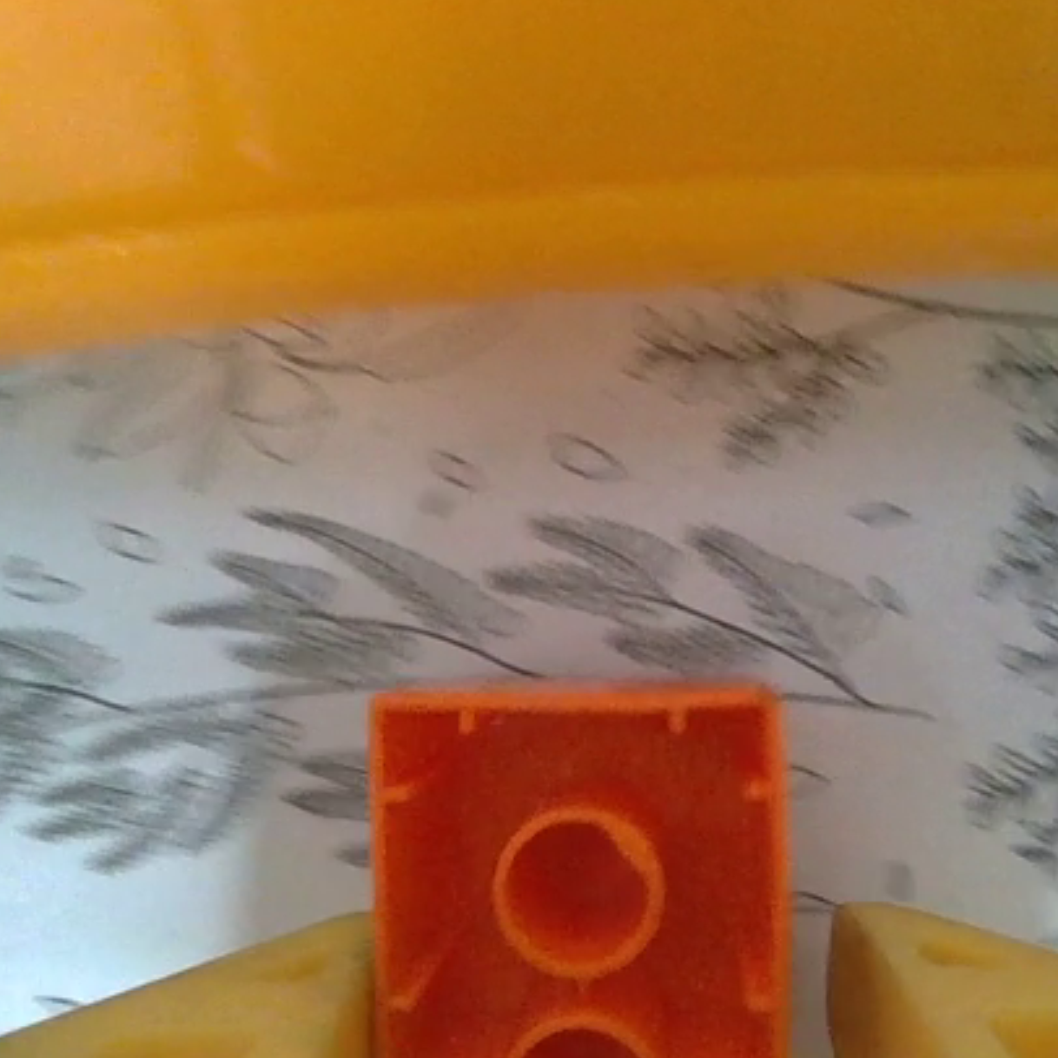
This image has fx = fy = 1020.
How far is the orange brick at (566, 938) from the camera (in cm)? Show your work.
Actual size ~ 3.3 cm
Endpoints: (376, 938), (790, 938)
Size in the image = 790 - 376 = 414 px
Distance = focal length * actual size / size in the image = 1020 * 3.3 / 414 = 8.1 cm
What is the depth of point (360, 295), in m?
0.073
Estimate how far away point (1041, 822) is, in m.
0.097
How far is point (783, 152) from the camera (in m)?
0.066
